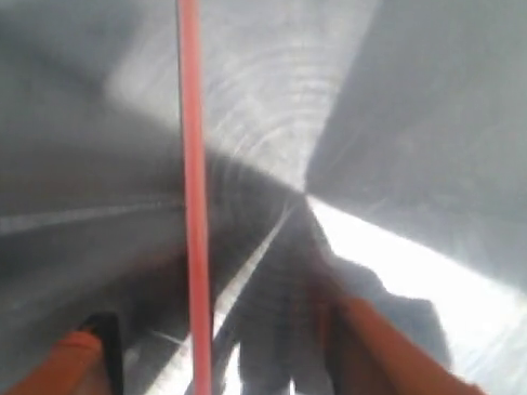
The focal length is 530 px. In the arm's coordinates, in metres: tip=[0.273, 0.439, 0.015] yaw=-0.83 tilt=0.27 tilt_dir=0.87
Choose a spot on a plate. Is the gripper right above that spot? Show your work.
Plate: pixel (396, 97)
Spot straight below the gripper: (228, 325)
Gap right in the picture ≈ 0.041 m
Gap up in the picture ≈ 0.060 m
Picture right, in the arm's axes = (cos(yaw), sin(yaw)) = (cos(-0.83), sin(-0.83)) = (0.675, -0.738)
Picture up, in the arm's axes = (-sin(yaw), cos(yaw)) = (0.738, 0.675)
Move = gap right × picture right + gap up × picture up = 0.041 × (0.675, -0.738) + 0.060 × (0.738, 0.675) = (0.072, 0.010) m
New position = tip + move = (0.273, 0.439) + (0.072, 0.010) = (0.345, 0.449) m
Length of the move = √(0.072² + 0.010²) = 0.073 m
Lined up (within 0.02 m)? 0.073 ≥ 0.02, so no
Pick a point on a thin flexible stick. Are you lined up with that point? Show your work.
Thin flexible stick: pixel (193, 184)
Spot straight below the gripper: (228, 325)
Gap right in the picture ≈ -0.011 m
Gap up in the picture ≈ 0.037 m
Picture right, in the arm's axes = (cos(yaw), sin(yaw)) = (cos(-0.83), sin(-0.83)) = (0.675, -0.738)
Picture up, in the arm's axes = (-sin(yaw), cos(yaw)) = (0.738, 0.675)
Move = gap right × picture right + gap up × picture up = -0.011 × (0.675, -0.738) + 0.037 × (0.738, 0.675) = (0.020, 0.033) m
New position = tip + move = (0.273, 0.439) + (0.020, 0.033) = (0.293, 0.472) m
Length of the move = √(0.020² + 0.033²) = 0.039 m
Lined up (within 0.02 m)? 0.039 ≥ 0.02, so no
